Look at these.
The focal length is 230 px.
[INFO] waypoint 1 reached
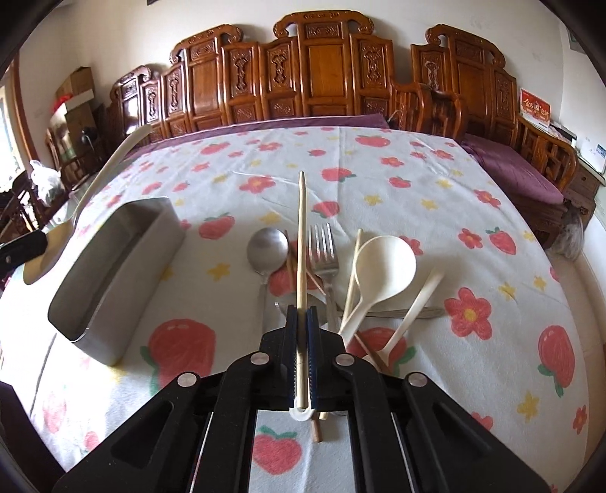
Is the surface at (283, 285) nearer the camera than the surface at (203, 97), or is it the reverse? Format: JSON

{"value": "surface at (283, 285)"}

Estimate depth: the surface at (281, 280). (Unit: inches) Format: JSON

{"value_in": 8.6}

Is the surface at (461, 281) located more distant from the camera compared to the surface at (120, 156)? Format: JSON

{"value": true}

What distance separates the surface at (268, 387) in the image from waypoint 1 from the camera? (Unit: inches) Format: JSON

{"value_in": 2.8}

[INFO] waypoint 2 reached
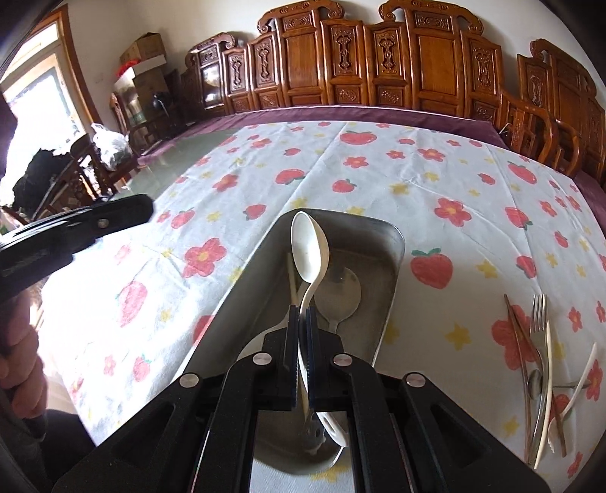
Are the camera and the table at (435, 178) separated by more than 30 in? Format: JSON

{"value": false}

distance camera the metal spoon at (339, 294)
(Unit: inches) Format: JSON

{"value_in": 8.2}

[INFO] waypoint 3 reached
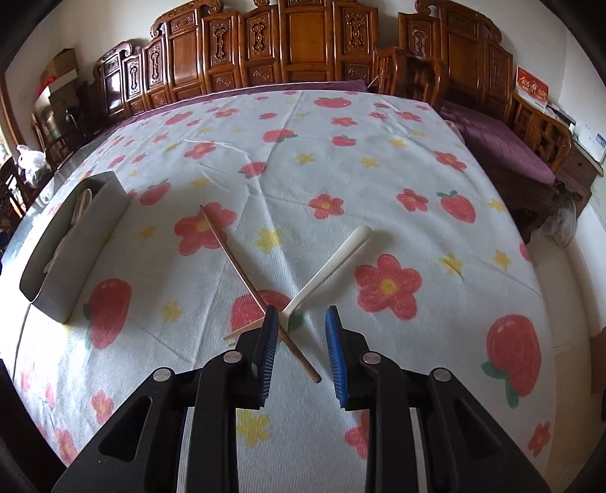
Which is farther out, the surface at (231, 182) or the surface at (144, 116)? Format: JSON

{"value": "surface at (144, 116)"}

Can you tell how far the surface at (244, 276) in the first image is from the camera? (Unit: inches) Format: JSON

{"value_in": 8.9}

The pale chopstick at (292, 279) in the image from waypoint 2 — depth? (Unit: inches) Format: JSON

{"value_in": 8.9}

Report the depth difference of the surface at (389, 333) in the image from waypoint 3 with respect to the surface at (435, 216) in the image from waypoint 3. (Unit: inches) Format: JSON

{"value_in": -2.4}

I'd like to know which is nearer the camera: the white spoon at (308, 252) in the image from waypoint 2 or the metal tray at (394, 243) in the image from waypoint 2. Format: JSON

{"value": "white spoon"}

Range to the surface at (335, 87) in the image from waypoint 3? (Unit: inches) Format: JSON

{"value_in": 32.0}

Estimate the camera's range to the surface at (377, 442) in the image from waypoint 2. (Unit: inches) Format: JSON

{"value_in": 1.7}

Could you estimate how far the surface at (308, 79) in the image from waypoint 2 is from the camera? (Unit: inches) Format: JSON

{"value_in": 39.2}

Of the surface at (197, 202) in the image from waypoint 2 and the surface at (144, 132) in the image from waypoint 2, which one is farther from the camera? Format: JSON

{"value": "surface at (144, 132) in the image from waypoint 2"}

